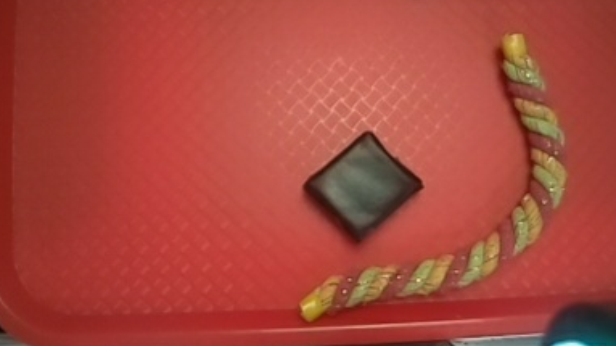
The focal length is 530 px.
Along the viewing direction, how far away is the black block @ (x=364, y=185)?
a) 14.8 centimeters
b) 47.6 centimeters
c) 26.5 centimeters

c)

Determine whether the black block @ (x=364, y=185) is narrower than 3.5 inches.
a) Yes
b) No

a)

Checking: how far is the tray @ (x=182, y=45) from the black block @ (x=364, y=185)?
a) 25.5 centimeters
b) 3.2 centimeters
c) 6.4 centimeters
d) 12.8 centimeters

d)

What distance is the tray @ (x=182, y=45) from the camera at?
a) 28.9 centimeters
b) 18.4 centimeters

a)

